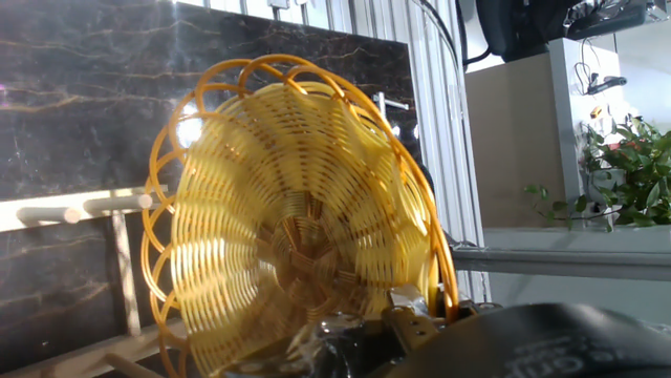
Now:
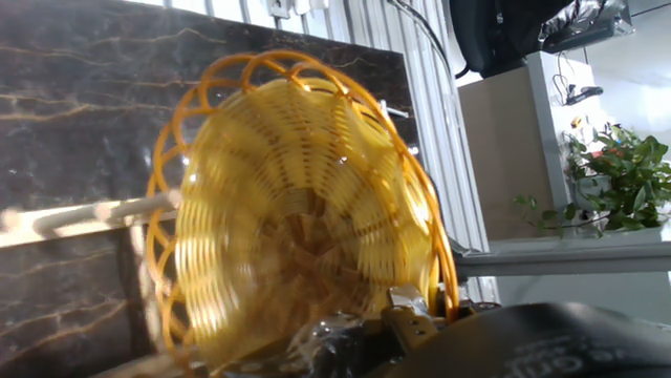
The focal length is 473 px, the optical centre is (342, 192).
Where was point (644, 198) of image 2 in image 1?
[658, 195]
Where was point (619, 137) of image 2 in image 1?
[638, 130]
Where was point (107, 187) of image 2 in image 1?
[94, 176]
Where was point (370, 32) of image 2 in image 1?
[374, 21]
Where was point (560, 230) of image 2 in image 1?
[569, 222]
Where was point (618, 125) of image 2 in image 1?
[639, 117]
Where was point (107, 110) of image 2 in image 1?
[96, 101]
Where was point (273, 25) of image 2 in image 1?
[271, 16]
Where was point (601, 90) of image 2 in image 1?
[624, 81]
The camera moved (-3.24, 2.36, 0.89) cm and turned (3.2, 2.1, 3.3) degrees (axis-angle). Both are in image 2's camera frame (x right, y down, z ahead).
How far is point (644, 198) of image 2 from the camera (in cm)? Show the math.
In image 1: (658, 195)
Lens distortion: small
Without the rotation = (658, 195) rotated by (-3.2, -2.1, -3.3) degrees = (634, 204)
Disparity in x = 634 − 644 = -10 px
Pixels from centre = 634 − 342 = 292 px
Depth = (focal length × move right − pixels from centre × move ahead) ÷ disparity = (473 × (-3.24) − 292 × 0.89) ÷ (-10) = (-1532.52 − 259.88) ÷ (-10) = -1792.4 ÷ (-10) = 179.2 cm
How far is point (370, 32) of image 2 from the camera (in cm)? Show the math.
In image 1: (374, 21)
Lens distortion: small
Without the rotation = (374, 21) rotated by (-3.2, -2.1, -3.3) degrees = (347, 49)
Disparity in x = 347 − 370 = -23 px
Pixels from centre = 347 − 342 = 5 px
Depth = (focal length × move right − pixels from centre × move ahead) ÷ disparity = (473 × (-3.24) − 5 × 0.89) ÷ (-23) = (-1532.52 − 4.45) ÷ (-23) = -1536.97 ÷ (-23) = 66.8 cm
